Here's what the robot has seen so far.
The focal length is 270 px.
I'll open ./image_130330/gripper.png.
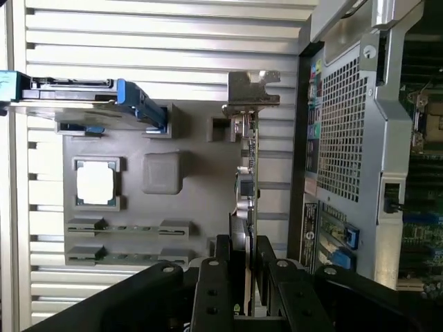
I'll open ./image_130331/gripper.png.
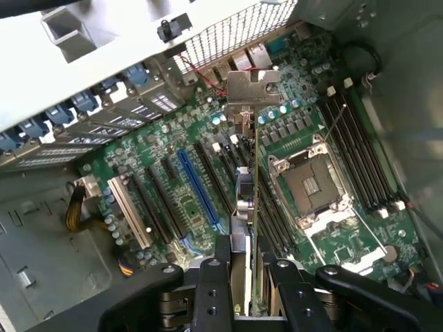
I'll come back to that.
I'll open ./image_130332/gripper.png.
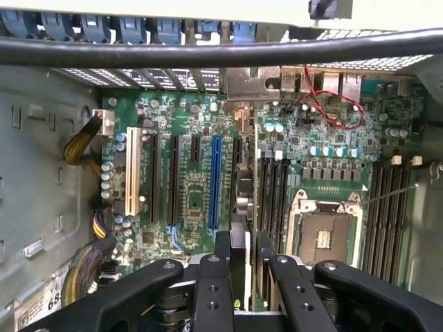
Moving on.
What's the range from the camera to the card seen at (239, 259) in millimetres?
about 131 mm
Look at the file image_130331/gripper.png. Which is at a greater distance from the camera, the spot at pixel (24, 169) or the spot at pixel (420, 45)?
the spot at pixel (24, 169)
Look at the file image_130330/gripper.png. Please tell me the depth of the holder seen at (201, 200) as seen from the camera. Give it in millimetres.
about 338 mm
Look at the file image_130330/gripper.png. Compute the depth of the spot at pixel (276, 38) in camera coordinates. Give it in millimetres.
about 330 mm
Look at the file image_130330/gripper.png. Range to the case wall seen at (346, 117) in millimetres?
about 224 mm
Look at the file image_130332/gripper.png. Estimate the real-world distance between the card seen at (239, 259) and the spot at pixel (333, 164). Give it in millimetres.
about 183 mm
